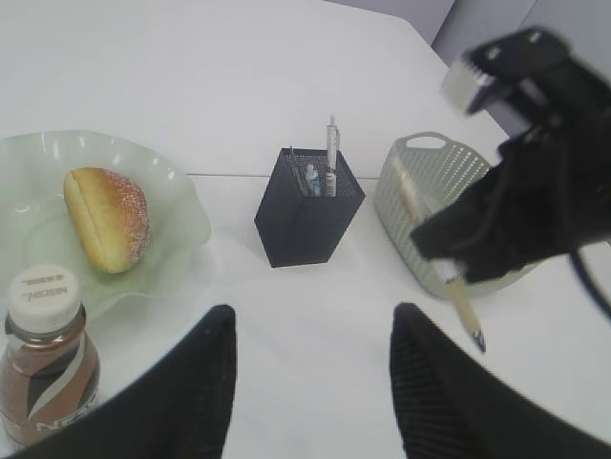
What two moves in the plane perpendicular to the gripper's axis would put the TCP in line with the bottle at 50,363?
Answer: 139 mm to the left, then 92 mm down.
